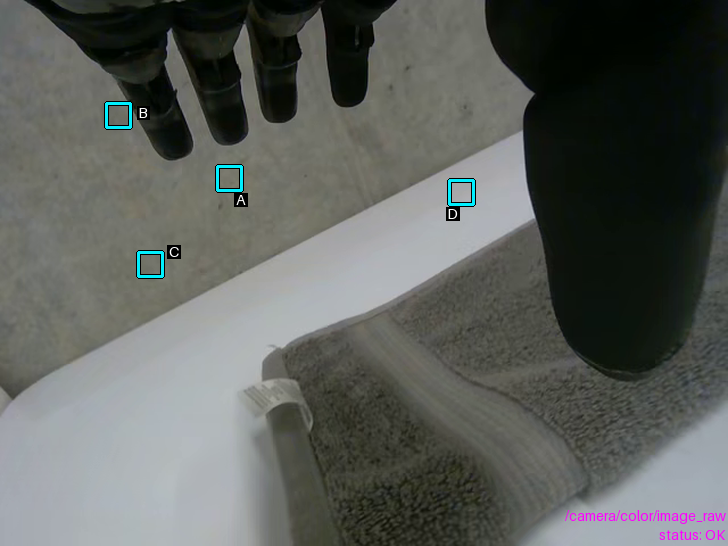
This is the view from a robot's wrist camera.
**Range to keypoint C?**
approximately 62 centimeters

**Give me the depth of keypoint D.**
approximately 59 centimeters

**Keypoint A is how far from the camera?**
approximately 63 centimeters

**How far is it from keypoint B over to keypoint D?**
approximately 45 centimeters

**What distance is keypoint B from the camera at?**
approximately 56 centimeters

